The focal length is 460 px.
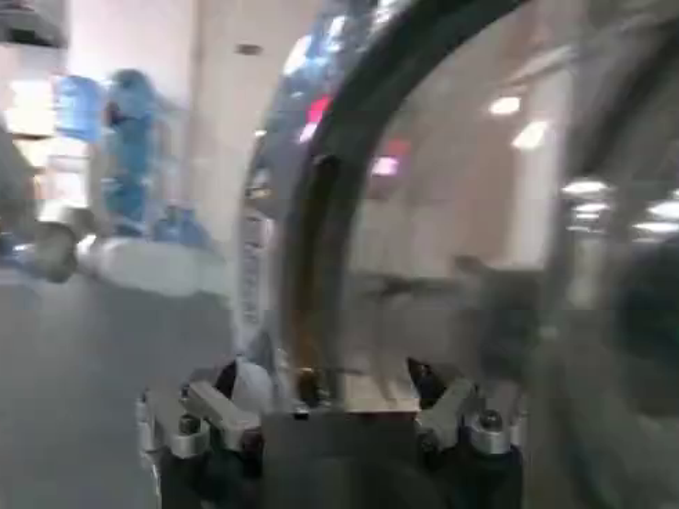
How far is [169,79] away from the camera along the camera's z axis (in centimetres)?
153.3

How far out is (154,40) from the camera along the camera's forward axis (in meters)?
1.514

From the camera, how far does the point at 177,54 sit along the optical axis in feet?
5.013

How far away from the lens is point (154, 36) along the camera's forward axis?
4.963 feet

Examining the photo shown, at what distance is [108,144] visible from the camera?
150.0 centimetres

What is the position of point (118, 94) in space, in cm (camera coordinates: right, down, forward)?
(-72.8, -52.4, 145.7)

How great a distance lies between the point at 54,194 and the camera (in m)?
1.512

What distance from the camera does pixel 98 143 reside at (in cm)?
151.1

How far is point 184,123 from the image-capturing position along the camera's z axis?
1560 mm

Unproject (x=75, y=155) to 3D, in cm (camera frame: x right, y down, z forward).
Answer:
(-90.8, -33.9, 150.7)

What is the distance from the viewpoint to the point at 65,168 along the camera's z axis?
1.507m
